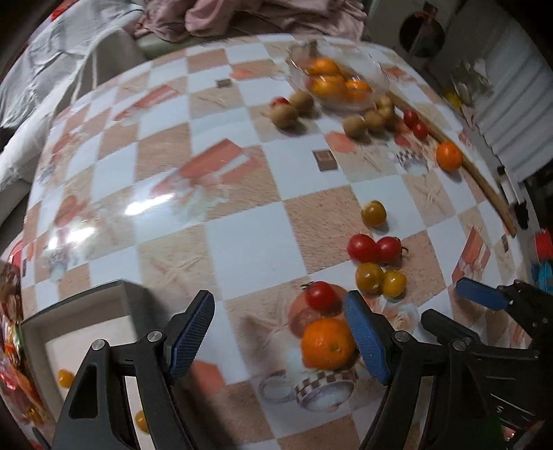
The distance between the camera and the surface at <196, 377> comes out to 0.128 m.
The distance from the camera to the red cherry tomato at <321, 295> is 0.136 m.
Measured in 3D, the distance from the red cherry tomato at <321, 295> to the surface at <118, 172> is 0.233 m.
